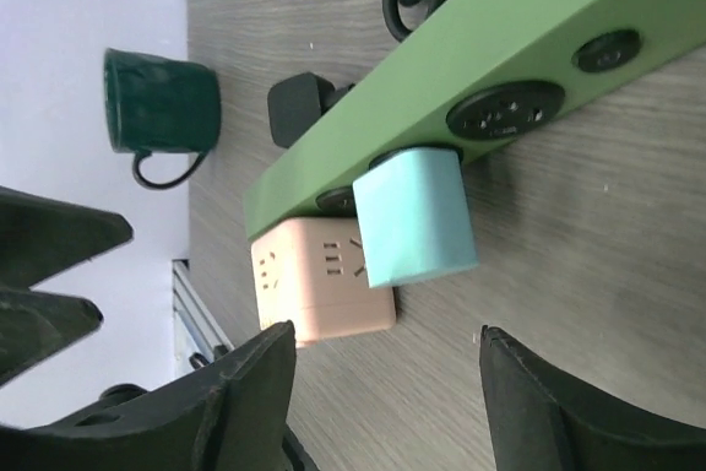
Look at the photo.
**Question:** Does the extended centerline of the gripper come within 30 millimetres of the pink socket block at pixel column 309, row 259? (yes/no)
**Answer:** No.

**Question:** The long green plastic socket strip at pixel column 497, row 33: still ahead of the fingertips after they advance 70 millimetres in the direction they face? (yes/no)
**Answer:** No.

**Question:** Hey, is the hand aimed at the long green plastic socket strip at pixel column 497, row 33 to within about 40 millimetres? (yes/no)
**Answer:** No.

